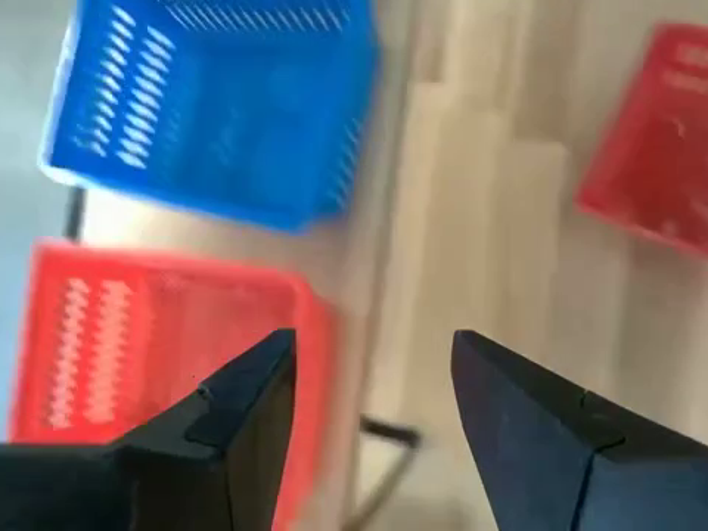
axial distance tip to the blue basket @ column 210, row 108 (meters) = 0.19
L/R of the blue basket @ column 210, row 108 w.r.t. gripper = left
distance camera to the red basket @ column 698, row 171 (meters) = 0.30
left-right and up-down from the gripper's centerline to the red basket @ column 698, row 171 (meters; count right and down as positive) = [+0.22, -0.01]
wrist-cam vertical offset from the gripper's centerline to the blue basket @ column 210, row 108 (meters; count down as positive) = -0.05
